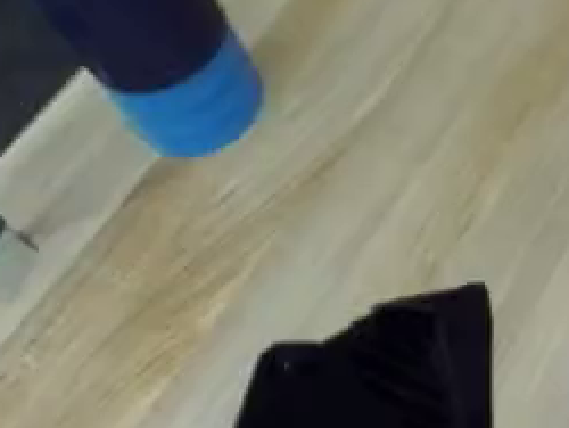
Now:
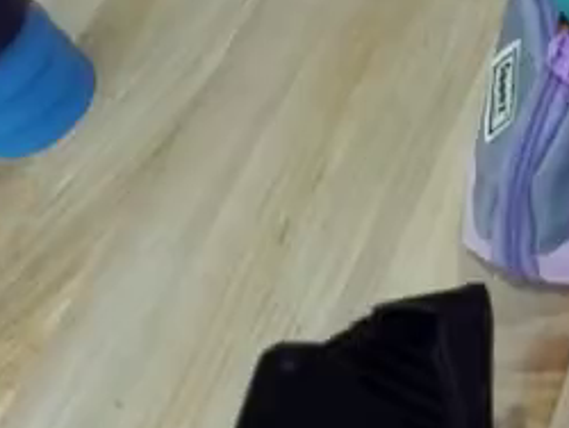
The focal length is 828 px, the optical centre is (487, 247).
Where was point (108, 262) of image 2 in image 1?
[264, 271]
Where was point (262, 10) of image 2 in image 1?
[426, 53]
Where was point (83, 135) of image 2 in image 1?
[248, 145]
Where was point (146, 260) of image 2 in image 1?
[300, 275]
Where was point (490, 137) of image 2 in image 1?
out of view
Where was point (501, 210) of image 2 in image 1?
out of view
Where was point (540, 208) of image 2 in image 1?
out of view
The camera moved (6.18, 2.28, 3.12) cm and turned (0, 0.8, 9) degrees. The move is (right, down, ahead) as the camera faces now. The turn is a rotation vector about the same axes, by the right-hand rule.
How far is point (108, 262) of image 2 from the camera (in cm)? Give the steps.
Match in image 1: (264, 271)
Lens distortion: small
Corrected for the turn = (264, 271) rotated by (0, -0.8, -9) degrees = (258, 307)
Disparity in x = 258 - 108 = 150 px
Pixels from centre = 258 - 487 = -229 px
Depth = (focal length * move right - pixels from centre * move ahead) / disparity = (828 * 6.18 - (-229) * 3.12) / 150 = (5117.04 - (-714.48)) / 150 = 5831.52 / 150 = 38.9 cm
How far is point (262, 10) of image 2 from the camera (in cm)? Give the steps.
Match in image 1: (426, 53)
Lens distortion: small
Corrected for the turn = (426, 53) rotated by (0, -0.8, -9) degrees = (385, 66)
Disparity in x = 385 - 262 = 123 px
Pixels from centre = 385 - 487 = -102 px
Depth = (focal length * move right - pixels from centre * move ahead) / disparity = (828 * 6.18 - (-102) * 3.12) / 123 = (5117.04 - (-318.24)) / 123 = 5435.28 / 123 = 44.2 cm
